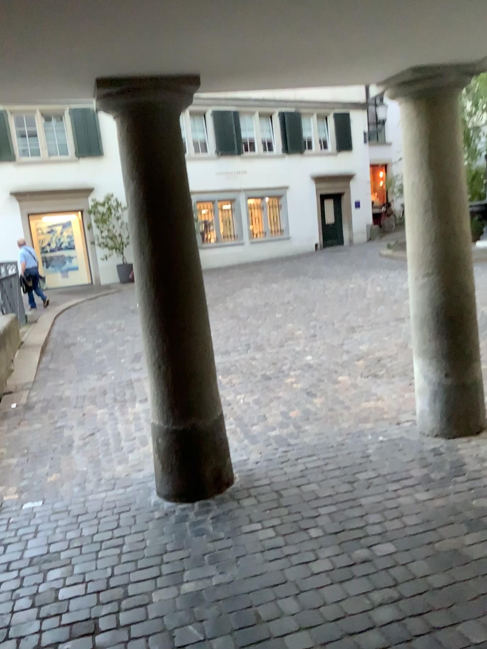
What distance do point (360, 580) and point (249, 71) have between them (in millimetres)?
2423

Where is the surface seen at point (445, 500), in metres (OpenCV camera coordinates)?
(0.95, 0.83, 2.66)

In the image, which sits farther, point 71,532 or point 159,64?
point 71,532

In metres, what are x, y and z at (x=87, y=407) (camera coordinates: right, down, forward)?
(-1.35, 0.72, 4.86)

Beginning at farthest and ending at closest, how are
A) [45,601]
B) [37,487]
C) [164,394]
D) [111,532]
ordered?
[37,487] → [164,394] → [111,532] → [45,601]

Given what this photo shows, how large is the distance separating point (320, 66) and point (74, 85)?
1.25 metres

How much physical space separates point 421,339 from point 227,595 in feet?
6.66

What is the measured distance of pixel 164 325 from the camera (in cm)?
293

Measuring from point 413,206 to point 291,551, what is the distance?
2125 millimetres

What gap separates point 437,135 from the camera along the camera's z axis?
326 cm

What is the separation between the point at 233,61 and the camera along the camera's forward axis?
104 inches

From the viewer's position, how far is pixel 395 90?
3.25 m

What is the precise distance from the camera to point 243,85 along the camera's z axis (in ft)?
10.5

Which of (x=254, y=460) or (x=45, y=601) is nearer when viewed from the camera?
(x=45, y=601)

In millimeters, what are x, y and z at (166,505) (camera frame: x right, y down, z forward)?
(-403, 956, 2963)

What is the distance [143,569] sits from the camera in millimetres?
2404

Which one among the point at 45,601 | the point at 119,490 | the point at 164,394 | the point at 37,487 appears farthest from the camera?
the point at 37,487

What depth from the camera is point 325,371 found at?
4.94 m

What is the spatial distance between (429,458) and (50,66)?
2735 millimetres

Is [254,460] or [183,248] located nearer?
[183,248]

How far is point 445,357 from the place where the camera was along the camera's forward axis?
345 centimetres

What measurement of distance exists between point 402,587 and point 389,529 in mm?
402

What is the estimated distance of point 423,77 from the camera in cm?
318
